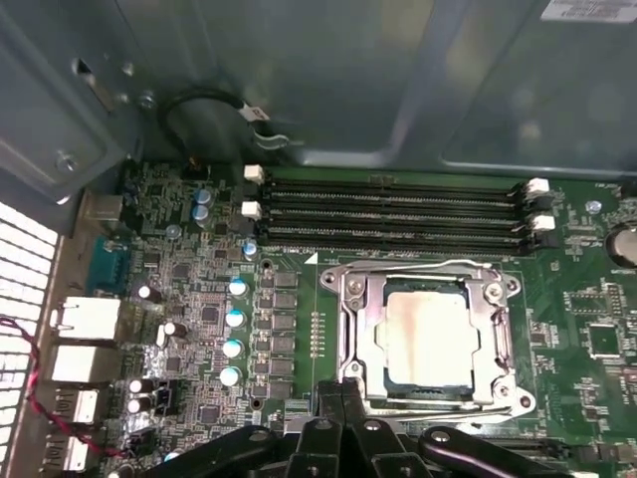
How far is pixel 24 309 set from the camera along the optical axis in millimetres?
146

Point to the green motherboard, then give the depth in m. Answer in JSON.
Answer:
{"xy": [300, 330], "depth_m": 0.192}

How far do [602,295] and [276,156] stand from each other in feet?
0.609

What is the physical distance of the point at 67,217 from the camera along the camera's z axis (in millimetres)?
169

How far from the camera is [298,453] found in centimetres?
9.3

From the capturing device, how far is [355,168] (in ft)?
0.727

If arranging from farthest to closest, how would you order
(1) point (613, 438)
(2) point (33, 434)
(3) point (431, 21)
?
(1) point (613, 438) > (2) point (33, 434) > (3) point (431, 21)

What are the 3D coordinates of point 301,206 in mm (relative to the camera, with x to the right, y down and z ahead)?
(-8, -19, 208)

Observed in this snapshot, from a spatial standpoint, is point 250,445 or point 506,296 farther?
point 506,296

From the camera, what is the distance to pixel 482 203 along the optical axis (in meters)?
0.214

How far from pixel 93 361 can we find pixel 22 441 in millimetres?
34

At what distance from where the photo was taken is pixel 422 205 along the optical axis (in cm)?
21.2

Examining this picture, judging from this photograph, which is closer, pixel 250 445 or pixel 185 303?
pixel 250 445

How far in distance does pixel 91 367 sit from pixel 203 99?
0.394ft

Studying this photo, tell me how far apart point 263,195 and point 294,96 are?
0.171 feet

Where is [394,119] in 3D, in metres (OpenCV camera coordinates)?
(0.036, -0.057, 0.182)

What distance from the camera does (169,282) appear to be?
0.197 meters

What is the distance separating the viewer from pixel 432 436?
107mm
